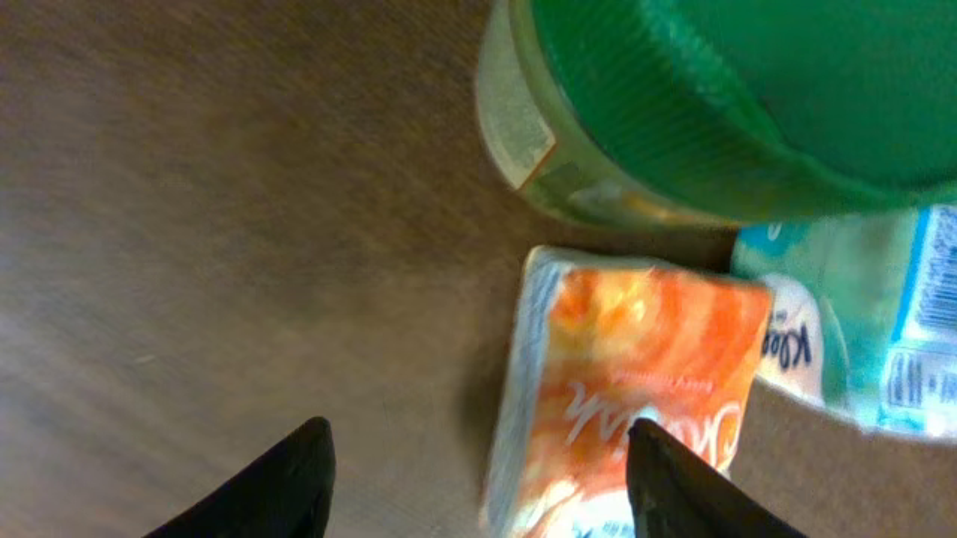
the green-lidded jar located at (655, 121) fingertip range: 7 cm
